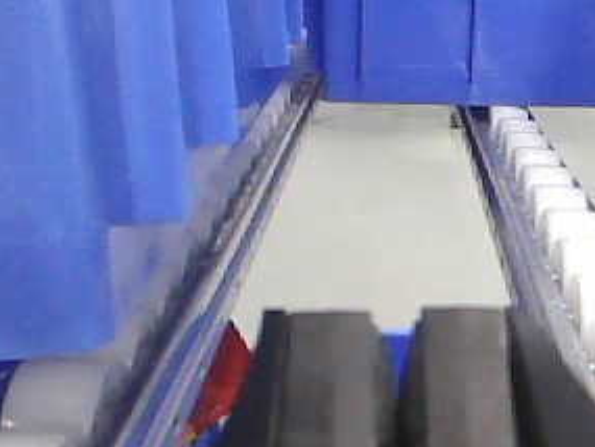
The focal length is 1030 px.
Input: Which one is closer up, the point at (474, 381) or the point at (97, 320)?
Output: point at (474, 381)
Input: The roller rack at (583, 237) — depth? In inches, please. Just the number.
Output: 16.3
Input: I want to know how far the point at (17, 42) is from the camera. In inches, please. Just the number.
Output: 8.0
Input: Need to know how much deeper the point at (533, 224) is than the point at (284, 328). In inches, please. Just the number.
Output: 14.0
